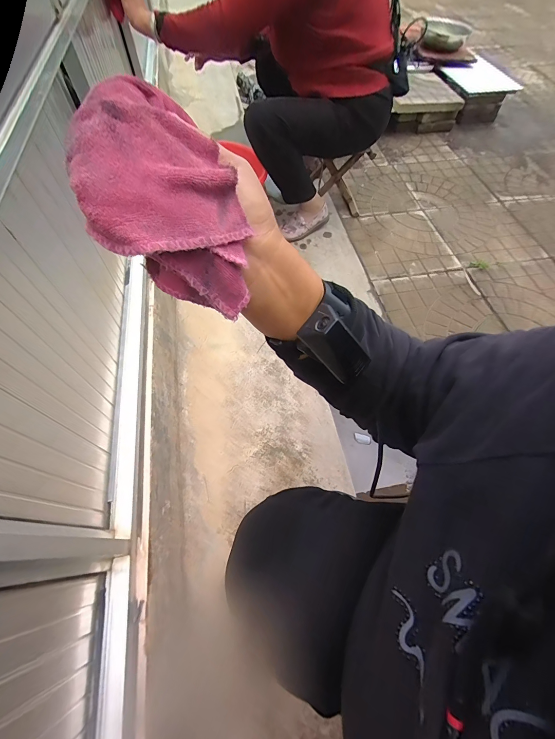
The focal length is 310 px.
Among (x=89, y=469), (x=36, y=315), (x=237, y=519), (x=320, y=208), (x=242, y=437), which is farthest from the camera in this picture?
(x=320, y=208)

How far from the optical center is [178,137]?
187 mm

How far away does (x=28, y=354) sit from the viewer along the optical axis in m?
0.349

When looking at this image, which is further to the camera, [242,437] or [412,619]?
[242,437]

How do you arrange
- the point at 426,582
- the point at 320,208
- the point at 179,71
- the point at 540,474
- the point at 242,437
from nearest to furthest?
the point at 540,474
the point at 426,582
the point at 242,437
the point at 320,208
the point at 179,71

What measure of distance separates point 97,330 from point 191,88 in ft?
6.955

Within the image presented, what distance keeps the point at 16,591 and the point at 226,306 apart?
32.7 centimetres

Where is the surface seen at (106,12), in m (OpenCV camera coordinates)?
(-0.505, -1.050, 0.903)

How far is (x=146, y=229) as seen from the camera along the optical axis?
0.544 feet

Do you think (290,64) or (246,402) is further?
(290,64)

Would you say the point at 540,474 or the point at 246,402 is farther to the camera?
the point at 246,402

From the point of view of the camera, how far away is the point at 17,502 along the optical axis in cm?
30.0

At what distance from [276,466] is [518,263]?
4.989ft

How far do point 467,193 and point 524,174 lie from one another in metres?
0.668

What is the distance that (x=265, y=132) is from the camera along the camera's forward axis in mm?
950

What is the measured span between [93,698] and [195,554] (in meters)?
0.262

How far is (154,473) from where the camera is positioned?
0.562 meters

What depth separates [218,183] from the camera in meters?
0.187

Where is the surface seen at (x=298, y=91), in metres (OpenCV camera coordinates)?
(0.077, -1.034, 1.143)

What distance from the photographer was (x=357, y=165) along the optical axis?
5.787ft

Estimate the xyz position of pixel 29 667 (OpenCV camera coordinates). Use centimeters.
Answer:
(-23.1, 27.8, 28.6)

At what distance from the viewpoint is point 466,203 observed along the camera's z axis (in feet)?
5.637

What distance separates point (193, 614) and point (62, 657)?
11.90 inches
